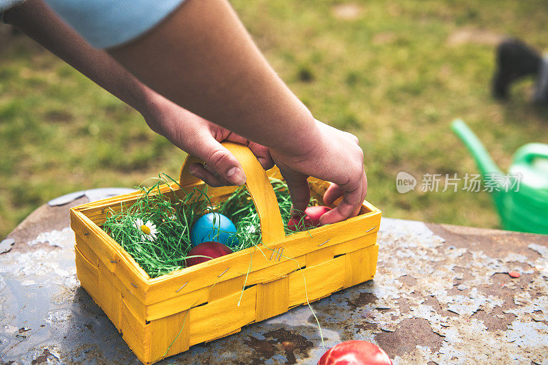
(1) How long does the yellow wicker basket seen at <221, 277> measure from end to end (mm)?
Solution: About 272 mm.
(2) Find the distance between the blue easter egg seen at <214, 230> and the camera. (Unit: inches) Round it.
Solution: About 31 in.
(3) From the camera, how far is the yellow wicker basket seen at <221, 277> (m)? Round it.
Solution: About 0.71 m.
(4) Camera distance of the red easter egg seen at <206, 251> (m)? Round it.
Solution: About 0.75 m.
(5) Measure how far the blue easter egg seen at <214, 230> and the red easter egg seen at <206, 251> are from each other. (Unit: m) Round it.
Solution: About 0.05 m.
